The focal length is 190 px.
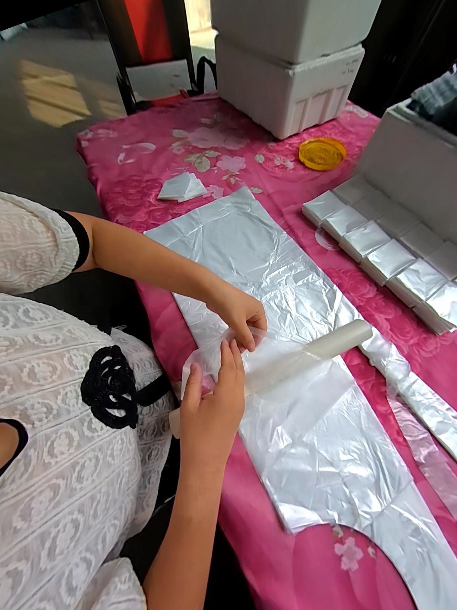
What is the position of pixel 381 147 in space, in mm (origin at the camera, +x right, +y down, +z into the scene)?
(332, -342, 420)

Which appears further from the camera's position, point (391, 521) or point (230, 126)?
point (230, 126)

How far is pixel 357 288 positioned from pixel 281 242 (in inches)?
7.52

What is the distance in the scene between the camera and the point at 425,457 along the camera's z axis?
11.30 inches

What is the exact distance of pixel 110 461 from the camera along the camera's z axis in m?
0.20

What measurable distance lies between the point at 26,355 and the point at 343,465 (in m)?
0.42

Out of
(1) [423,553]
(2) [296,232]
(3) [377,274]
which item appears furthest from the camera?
(2) [296,232]

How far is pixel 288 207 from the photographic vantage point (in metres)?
0.51

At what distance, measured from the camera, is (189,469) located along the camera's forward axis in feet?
0.62

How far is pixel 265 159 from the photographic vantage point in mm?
586

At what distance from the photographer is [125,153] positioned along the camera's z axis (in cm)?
63.9

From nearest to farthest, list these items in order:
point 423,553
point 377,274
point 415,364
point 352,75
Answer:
point 423,553 < point 415,364 < point 377,274 < point 352,75

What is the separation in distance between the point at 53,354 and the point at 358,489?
1.394 feet

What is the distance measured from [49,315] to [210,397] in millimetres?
204

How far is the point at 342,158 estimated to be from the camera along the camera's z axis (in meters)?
0.55

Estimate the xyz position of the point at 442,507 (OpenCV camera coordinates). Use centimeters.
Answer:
(29.5, 27.8, 26.6)

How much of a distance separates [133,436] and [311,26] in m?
0.84

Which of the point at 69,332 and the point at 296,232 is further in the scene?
the point at 296,232

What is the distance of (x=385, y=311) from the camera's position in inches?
15.11

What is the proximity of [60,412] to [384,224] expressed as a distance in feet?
2.11

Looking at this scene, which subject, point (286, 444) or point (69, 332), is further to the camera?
point (286, 444)

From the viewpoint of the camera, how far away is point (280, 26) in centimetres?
51.0

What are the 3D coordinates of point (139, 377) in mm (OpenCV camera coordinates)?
(-153, 125, 333)
